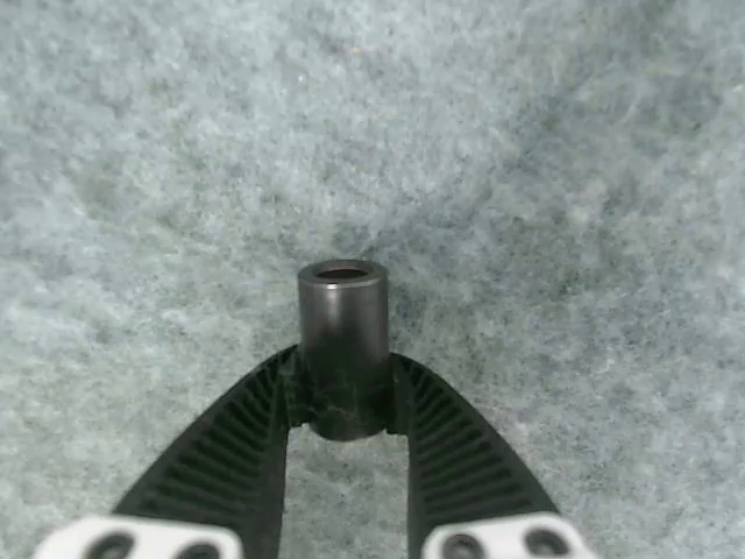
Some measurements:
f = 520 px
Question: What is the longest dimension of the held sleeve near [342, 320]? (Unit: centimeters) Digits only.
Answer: 3.8

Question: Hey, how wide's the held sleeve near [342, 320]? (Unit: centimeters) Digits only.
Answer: 1.9

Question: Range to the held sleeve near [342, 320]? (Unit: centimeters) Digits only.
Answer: 10.4

